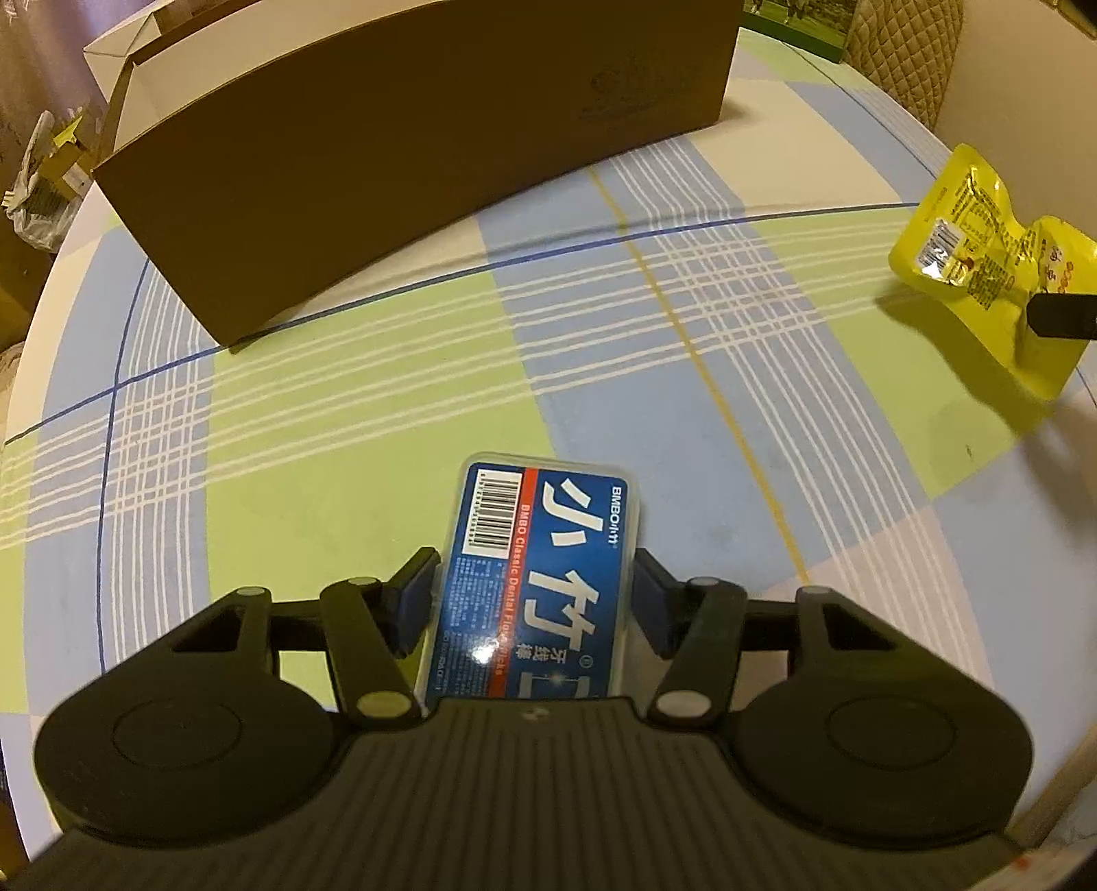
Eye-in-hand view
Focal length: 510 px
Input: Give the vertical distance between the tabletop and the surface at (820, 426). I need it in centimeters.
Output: 0.0cm.
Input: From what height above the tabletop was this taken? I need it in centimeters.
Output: 17.2cm.
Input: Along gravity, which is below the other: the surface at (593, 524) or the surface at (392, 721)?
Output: The surface at (593, 524).
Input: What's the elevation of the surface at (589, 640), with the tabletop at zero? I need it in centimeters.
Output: 3.6cm.
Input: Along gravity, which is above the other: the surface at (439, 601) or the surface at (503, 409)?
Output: The surface at (439, 601).
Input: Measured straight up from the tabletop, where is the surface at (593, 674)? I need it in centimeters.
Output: 3.6cm.
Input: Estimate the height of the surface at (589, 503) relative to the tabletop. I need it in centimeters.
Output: 3.6cm.
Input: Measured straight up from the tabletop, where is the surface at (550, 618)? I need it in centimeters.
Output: 3.7cm.
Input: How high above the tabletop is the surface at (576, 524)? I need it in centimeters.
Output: 3.7cm.
